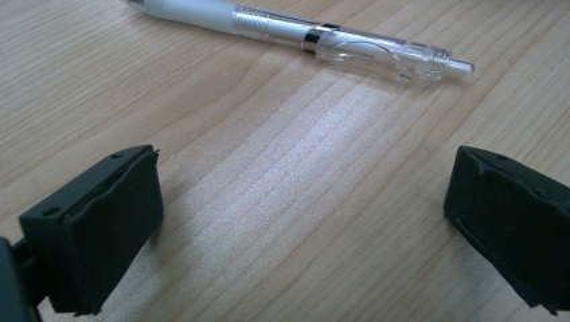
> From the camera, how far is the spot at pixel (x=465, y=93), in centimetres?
about 11.5 centimetres
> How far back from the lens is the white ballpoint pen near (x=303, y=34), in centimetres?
about 11.5 centimetres
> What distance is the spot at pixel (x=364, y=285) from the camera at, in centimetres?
about 8.7 centimetres
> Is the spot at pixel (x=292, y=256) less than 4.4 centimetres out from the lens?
no
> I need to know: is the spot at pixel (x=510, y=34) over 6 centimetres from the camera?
yes
